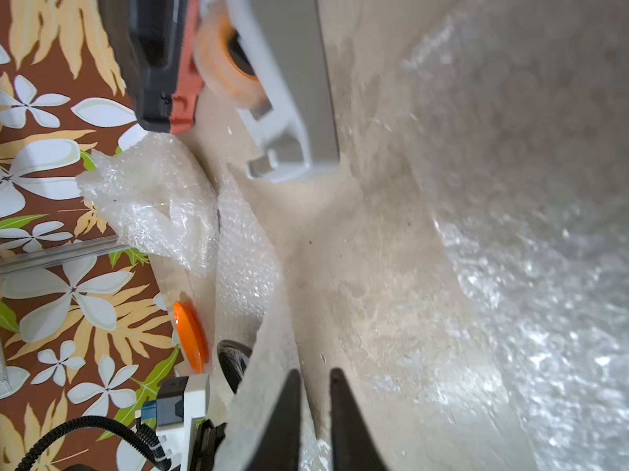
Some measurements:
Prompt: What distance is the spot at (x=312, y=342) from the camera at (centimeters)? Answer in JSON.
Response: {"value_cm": 24.3}

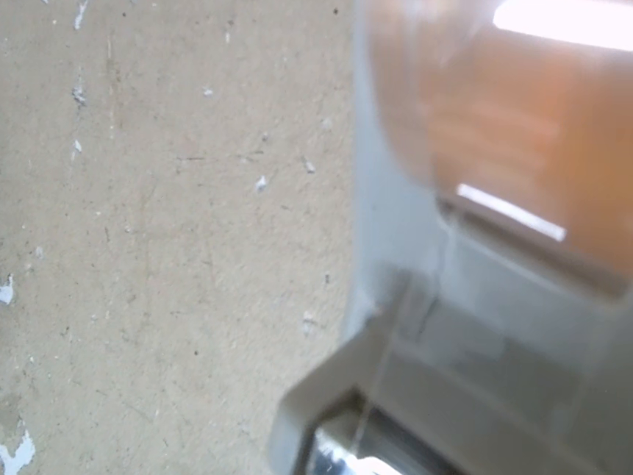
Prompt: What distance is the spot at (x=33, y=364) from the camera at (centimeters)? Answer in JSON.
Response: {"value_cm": 21.1}

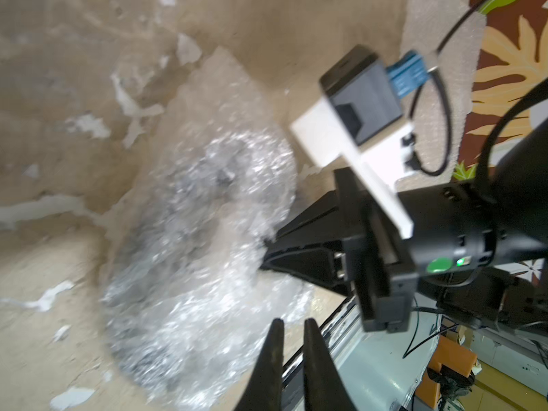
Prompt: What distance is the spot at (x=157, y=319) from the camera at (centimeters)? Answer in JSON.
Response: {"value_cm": 14.6}

